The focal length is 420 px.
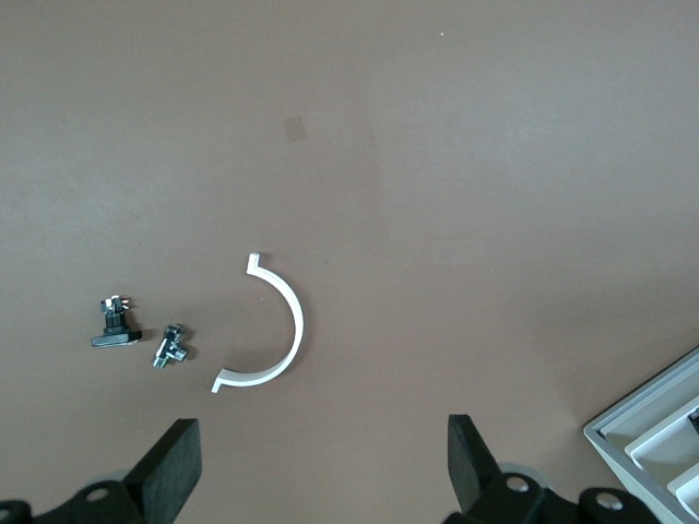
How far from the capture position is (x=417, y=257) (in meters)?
0.557

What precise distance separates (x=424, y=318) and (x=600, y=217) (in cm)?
26.4

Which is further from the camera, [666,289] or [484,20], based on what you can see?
[666,289]

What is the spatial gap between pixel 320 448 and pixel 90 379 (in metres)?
0.336

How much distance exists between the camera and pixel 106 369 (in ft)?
1.911

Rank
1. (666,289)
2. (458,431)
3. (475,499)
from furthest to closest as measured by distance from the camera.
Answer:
(666,289), (458,431), (475,499)

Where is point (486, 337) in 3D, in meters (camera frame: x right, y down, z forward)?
(0.180, 0.096, 0.571)

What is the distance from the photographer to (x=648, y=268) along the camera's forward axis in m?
0.556

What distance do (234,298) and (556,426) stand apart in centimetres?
47.9

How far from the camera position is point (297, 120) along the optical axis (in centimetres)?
53.5

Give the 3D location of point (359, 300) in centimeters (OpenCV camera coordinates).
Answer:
(0.9, 4.5, 56.6)

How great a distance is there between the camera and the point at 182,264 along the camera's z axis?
562 millimetres

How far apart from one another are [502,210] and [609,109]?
181mm

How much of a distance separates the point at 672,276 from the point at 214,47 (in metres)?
0.662

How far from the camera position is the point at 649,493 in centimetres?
45.0

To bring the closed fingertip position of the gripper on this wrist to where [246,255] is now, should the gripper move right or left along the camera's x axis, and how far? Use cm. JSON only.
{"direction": "left", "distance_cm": 13.1}

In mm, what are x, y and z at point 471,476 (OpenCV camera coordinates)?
(33, 59, 119)

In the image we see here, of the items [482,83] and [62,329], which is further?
[62,329]

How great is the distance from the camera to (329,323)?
0.571 metres

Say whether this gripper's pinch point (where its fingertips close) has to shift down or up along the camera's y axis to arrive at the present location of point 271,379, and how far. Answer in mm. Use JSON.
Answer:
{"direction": "down", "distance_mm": 93}

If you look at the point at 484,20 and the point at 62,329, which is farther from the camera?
the point at 62,329

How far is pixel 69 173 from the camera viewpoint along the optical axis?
0.546 m

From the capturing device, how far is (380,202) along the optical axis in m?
0.548

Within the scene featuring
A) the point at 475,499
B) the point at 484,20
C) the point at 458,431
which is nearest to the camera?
the point at 475,499

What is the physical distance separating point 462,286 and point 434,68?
0.918 feet

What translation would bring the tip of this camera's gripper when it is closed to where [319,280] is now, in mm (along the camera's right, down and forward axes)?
(-34, -45, 399)

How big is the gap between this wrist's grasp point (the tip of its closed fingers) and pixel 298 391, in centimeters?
43.9
